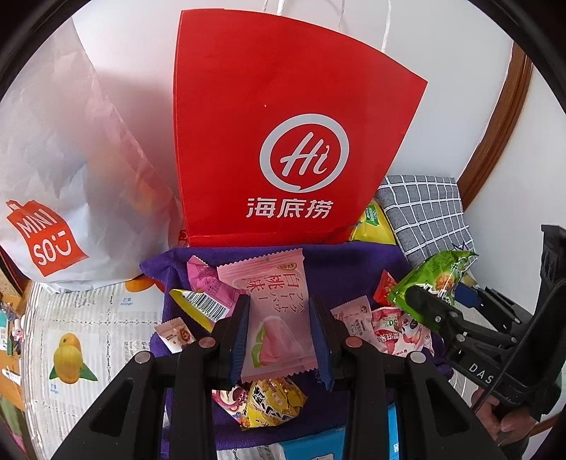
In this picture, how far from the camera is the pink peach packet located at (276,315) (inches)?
4.2 inches
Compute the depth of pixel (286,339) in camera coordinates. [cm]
10.0 centimeters
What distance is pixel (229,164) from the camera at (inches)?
6.8 inches
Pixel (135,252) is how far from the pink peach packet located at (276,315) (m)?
0.177 meters
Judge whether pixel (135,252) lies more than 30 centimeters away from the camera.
nope
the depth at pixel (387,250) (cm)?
30.6 centimeters
